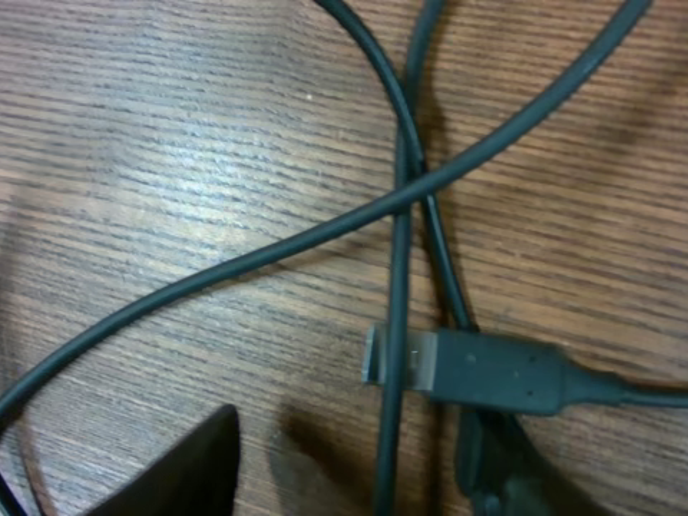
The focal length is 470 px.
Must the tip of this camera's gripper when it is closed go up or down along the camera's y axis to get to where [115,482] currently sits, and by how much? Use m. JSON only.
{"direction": "down", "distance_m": 0.020}

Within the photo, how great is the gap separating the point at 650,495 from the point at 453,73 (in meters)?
0.097

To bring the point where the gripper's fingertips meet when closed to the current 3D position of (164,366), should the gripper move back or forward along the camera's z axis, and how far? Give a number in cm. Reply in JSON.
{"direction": "forward", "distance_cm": 1.9}

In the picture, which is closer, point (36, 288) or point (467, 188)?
point (467, 188)

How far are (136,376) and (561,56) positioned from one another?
0.124m

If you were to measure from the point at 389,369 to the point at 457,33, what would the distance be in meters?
0.076

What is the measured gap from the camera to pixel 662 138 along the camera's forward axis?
0.308 ft

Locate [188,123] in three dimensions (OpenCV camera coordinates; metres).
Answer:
(-0.039, -0.034, 0.117)

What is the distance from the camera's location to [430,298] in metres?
0.102

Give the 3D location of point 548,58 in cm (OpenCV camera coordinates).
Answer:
(4.5, -4.4, 10.0)

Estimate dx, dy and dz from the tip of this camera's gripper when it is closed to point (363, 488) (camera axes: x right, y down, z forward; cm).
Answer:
(0.2, 1.6, 0.7)

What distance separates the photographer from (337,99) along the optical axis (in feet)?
0.359

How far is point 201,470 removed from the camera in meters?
0.072

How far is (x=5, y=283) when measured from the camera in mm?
126

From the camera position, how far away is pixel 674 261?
92 mm

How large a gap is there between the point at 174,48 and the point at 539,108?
0.092m

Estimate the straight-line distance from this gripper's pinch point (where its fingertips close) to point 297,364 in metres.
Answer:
0.021

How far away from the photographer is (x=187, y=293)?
11.2 cm

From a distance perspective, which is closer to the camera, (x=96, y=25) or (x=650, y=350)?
(x=650, y=350)

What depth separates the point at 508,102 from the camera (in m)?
0.101

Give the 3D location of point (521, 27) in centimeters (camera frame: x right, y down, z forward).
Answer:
(3.9, -5.1, 10.2)

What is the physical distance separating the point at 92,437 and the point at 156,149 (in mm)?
74

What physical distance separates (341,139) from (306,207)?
18 millimetres

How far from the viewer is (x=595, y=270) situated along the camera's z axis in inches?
3.74
